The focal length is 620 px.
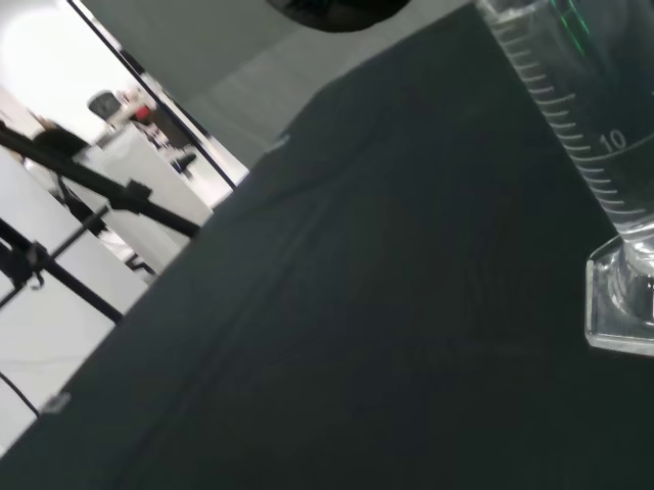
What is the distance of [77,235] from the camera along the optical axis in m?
0.767

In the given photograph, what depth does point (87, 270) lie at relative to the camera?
2.492m

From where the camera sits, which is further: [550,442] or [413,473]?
[413,473]

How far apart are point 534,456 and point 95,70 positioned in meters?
7.239

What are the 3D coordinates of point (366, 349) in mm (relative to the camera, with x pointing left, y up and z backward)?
(-19, -54, -323)

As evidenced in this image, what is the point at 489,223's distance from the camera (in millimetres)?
342

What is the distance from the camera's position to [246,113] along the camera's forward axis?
223.5cm

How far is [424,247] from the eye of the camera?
36.6cm

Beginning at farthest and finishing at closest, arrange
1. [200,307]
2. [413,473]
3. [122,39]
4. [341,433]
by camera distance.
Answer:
[122,39], [200,307], [341,433], [413,473]

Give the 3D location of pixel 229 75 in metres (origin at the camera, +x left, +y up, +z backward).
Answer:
(0.336, 0.575, -2.099)

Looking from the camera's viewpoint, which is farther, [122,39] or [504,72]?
[122,39]

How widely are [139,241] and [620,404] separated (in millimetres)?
2756

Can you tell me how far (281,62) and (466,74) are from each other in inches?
59.13

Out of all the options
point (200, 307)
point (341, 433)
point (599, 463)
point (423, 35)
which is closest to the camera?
point (599, 463)

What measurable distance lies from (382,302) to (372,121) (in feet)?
1.035

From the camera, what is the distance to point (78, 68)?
665.7 centimetres

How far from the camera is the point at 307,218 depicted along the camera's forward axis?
1.730 ft

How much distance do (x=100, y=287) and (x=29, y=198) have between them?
0.428 m

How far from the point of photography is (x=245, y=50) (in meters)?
1.980

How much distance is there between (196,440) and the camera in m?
0.361

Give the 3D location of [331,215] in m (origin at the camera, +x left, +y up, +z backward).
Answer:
(-0.001, 0.024, -0.498)

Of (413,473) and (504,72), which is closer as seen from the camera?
(413,473)

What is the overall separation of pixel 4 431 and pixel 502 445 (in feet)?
6.188
